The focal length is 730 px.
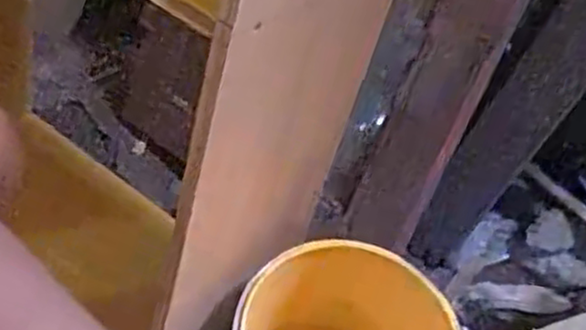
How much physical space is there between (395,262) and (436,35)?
0.199 m

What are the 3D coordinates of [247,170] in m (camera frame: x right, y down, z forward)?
(-0.043, 0.006, 0.686)

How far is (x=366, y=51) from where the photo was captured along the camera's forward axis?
1.770ft

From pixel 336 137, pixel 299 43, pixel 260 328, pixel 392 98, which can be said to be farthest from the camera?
pixel 260 328

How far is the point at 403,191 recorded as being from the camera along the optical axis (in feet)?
2.382

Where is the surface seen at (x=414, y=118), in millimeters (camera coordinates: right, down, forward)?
(114, -43, 697)

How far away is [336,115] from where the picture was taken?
609 mm

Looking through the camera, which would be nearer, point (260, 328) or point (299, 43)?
point (299, 43)

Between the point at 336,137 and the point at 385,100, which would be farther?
the point at 385,100

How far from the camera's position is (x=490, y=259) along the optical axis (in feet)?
2.821

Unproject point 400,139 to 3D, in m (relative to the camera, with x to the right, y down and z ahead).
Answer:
(0.103, -0.024, 0.707)

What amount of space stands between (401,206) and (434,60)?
6.05 inches

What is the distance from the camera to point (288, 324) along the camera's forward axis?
77.6 centimetres

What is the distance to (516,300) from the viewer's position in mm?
821

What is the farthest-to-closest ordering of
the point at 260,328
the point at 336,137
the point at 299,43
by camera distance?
the point at 260,328 → the point at 336,137 → the point at 299,43

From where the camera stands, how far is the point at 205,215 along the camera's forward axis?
2.384ft

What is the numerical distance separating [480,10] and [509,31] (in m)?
0.033

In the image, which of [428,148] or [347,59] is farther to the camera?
[428,148]

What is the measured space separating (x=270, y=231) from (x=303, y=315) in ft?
0.365

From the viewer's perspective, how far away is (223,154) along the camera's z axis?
68.0 cm

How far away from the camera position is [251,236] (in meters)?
0.729

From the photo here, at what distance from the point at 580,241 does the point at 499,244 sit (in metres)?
0.090

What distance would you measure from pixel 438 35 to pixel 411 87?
0.061m
